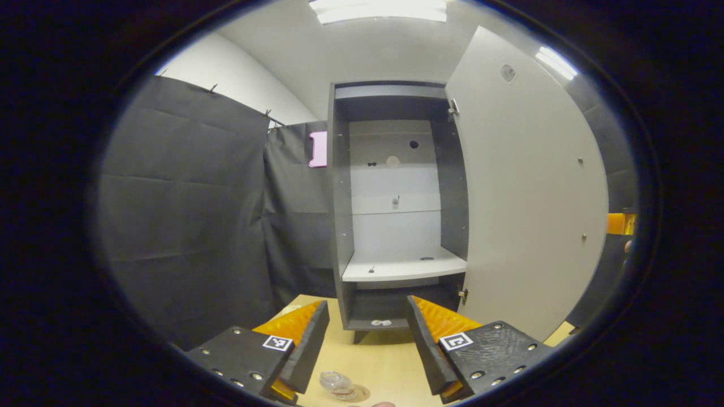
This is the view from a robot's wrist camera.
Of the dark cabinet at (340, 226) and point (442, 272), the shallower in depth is point (442, 272).
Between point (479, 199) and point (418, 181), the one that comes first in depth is point (479, 199).
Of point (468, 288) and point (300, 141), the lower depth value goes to point (468, 288).
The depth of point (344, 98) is 49 centimeters.
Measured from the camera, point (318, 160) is 125 centimeters away.
